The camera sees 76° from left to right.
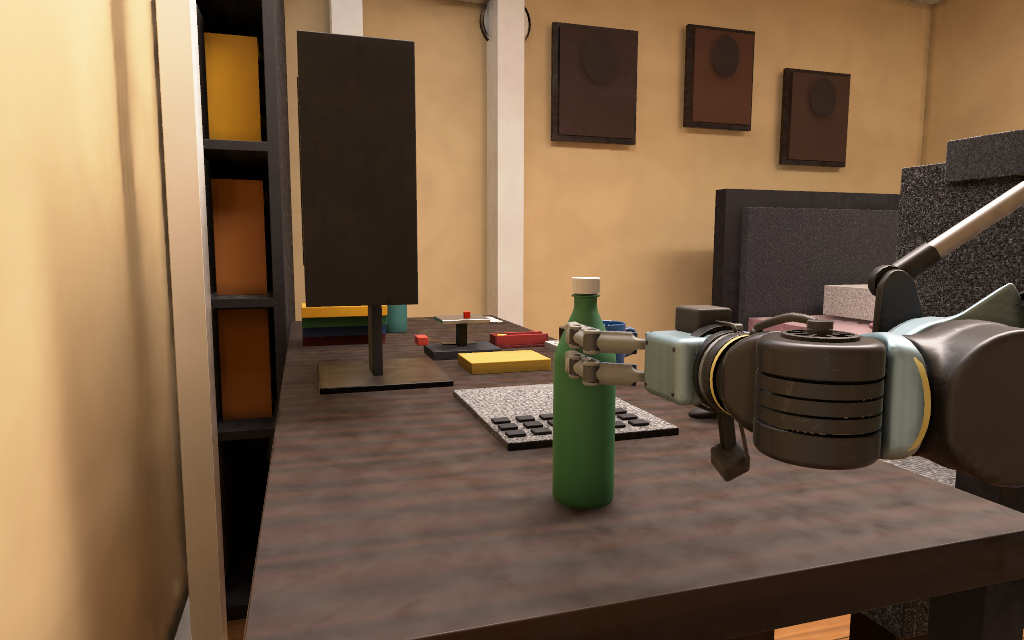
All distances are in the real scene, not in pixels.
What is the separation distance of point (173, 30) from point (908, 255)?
130.1cm

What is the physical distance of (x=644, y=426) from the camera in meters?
0.956

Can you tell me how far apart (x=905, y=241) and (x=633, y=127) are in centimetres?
271.1

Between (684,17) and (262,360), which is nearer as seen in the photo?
(262,360)

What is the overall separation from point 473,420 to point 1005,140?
3.552 ft

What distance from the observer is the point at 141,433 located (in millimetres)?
1352

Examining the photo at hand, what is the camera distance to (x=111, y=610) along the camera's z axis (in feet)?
3.653

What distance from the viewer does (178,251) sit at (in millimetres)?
1288

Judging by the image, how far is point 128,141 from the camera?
1.327 meters

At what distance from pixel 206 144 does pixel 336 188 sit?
0.861 metres

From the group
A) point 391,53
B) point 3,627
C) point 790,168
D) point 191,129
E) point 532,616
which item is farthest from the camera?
point 790,168

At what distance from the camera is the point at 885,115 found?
4.607m

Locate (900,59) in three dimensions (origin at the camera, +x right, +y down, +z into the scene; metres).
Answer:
(2.714, -1.820, 4.594)

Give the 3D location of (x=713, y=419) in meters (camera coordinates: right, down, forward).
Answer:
(0.319, 0.158, 1.041)

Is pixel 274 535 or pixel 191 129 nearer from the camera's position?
pixel 274 535

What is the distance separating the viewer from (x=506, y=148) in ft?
11.711

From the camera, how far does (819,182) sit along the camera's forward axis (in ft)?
14.766

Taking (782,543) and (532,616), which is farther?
(782,543)

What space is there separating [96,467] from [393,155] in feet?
2.277

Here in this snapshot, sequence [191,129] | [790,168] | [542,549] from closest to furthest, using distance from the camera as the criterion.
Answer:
[542,549] < [191,129] < [790,168]

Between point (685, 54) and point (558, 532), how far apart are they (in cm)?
400.9

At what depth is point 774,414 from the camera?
0.409m

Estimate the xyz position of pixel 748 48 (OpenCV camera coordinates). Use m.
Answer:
(1.478, -1.696, 4.109)
